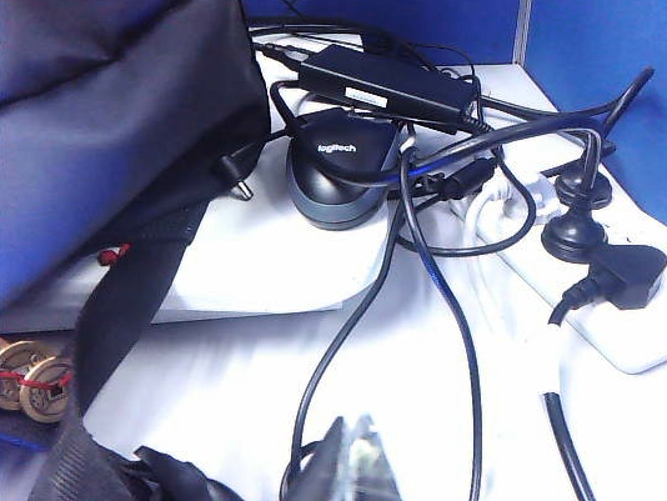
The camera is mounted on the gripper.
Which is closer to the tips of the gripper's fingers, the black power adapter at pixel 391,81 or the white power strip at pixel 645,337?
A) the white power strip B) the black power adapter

A) the white power strip

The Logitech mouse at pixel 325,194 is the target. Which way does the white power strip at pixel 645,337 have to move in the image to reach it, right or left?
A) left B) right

A) left

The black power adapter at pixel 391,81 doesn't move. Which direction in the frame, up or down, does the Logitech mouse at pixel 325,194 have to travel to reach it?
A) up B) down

A) up

